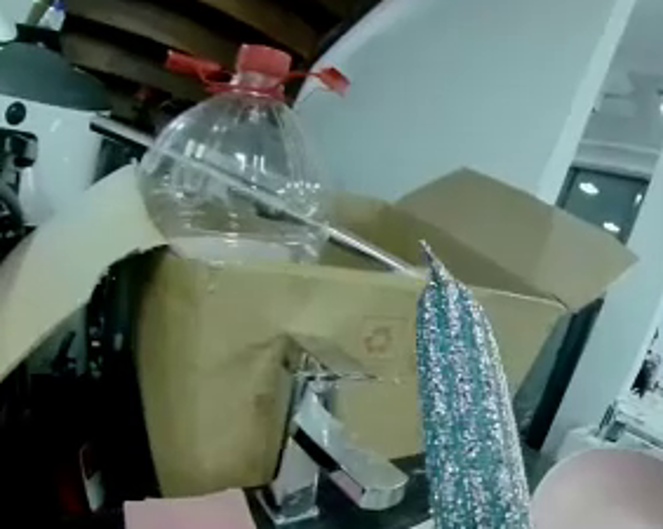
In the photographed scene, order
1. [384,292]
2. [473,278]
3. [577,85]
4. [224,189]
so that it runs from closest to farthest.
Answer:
[384,292]
[224,189]
[473,278]
[577,85]

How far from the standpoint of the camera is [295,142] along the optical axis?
1.631 ft

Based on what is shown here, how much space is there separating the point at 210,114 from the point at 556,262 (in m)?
0.61

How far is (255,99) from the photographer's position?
0.47m

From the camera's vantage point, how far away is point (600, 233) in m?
0.64

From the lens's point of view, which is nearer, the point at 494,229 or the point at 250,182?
the point at 250,182

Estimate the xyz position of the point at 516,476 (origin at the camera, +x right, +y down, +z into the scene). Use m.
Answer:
(0.037, 0.045, 0.060)

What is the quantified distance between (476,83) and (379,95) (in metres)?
0.54

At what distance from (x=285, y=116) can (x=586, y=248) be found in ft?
1.95

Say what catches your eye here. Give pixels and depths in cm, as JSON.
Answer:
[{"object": "plastic bottle", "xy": [238, 172], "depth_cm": 42.7}, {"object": "plate", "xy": [645, 513], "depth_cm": 16.2}]

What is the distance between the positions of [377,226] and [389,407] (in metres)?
0.61

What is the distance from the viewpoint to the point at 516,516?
0.174 feet

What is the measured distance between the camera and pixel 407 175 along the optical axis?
124.7 centimetres

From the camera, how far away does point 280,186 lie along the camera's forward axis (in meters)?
0.46

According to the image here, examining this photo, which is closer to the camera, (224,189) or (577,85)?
(224,189)

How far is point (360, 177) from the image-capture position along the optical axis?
1493mm

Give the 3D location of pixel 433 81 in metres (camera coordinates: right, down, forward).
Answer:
(0.316, -0.685, 1.292)

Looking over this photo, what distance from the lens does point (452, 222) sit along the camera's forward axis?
80.8 cm
